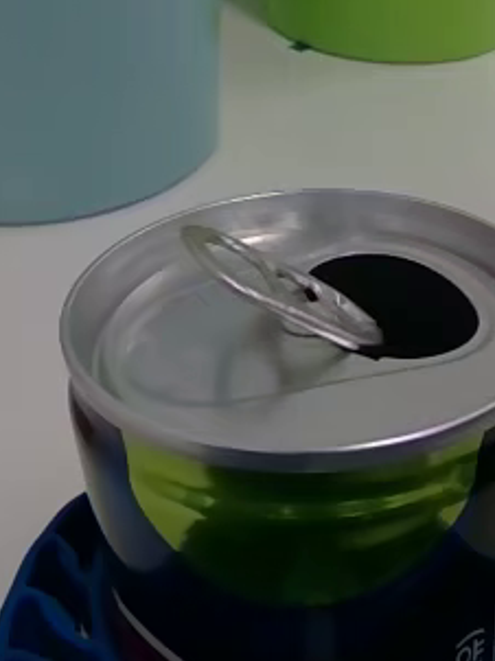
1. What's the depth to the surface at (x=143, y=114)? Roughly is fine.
322 millimeters or so.
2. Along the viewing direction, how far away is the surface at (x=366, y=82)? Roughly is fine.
Approximately 427 millimeters.
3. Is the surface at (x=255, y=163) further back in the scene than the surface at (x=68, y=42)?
yes
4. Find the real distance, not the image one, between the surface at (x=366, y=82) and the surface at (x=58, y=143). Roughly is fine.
They're about 183 millimeters apart.
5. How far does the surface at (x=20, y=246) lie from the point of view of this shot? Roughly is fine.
Looks like 323 millimeters.
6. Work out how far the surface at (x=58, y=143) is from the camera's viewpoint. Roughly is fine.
Depth: 312 millimeters.
